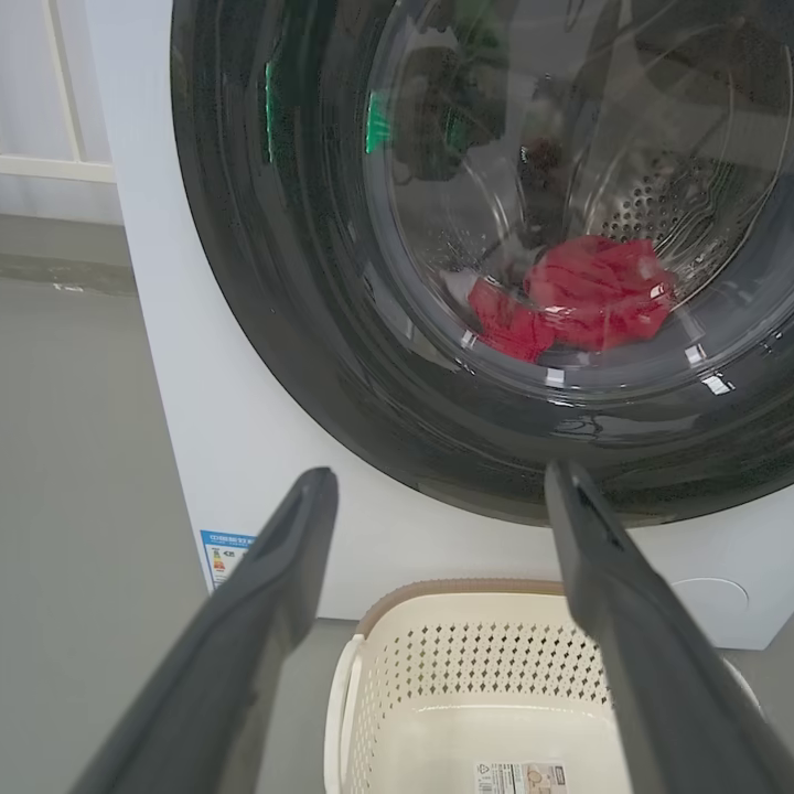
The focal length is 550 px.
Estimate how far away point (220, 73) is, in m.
0.26
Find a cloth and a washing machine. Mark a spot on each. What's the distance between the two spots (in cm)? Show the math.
Cloth: at (598, 285), depth: about 43.0 cm
Washing machine: at (622, 235), depth: about 41.0 cm
Difference in the image plane: about 3.7 cm
Depth difference = 43.0 - 41.0 = 2.0 cm
Total distance = sqrt(difference in the image plane^2 + depth difference^2) = sqrt(3.7^2 + 2.0^2) = 4.2 cm
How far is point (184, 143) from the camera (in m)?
0.28
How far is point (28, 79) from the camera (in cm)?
97.2
